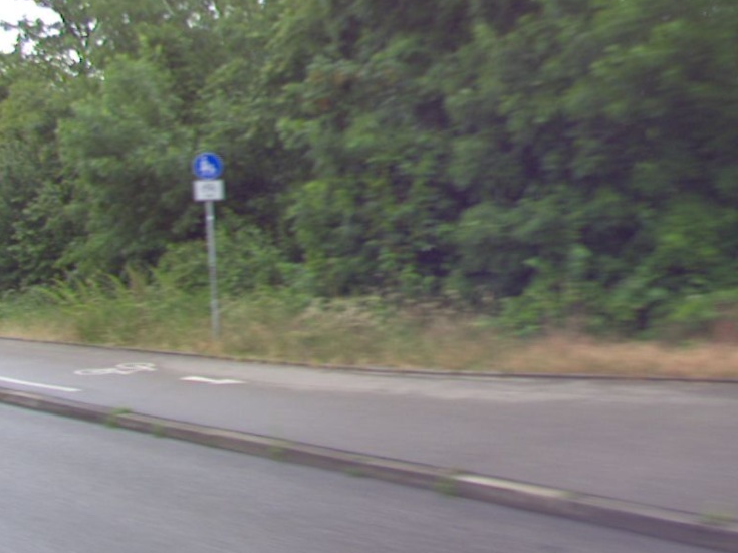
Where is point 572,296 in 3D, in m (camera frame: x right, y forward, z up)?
(2.56, 12.35, -0.24)

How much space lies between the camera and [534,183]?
13.5m

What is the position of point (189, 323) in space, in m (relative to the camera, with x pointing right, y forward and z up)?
(-2.98, 17.54, -0.77)

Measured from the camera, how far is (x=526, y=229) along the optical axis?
12.6m

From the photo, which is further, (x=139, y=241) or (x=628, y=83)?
(x=139, y=241)

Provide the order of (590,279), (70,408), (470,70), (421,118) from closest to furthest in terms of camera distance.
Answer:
(70,408)
(590,279)
(470,70)
(421,118)

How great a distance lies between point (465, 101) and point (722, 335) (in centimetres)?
492

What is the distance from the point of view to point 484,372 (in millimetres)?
10889

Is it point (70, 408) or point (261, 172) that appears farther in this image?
point (261, 172)

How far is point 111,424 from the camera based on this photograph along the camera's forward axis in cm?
1057

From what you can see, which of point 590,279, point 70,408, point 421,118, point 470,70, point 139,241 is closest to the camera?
point 70,408

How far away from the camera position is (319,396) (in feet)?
35.0

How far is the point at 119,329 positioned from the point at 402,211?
740 centimetres

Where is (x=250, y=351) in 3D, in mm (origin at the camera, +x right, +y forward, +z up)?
(-1693, 15118, -1071)

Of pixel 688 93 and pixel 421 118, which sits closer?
pixel 688 93

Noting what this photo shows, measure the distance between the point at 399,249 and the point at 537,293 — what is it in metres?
2.51

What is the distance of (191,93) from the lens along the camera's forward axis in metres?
28.6

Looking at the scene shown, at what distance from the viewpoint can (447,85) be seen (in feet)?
47.7

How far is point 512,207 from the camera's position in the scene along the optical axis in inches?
540

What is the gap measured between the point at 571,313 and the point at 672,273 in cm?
139

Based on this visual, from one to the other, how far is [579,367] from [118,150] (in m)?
13.9

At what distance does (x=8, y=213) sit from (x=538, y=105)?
2324cm

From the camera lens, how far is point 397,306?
545 inches
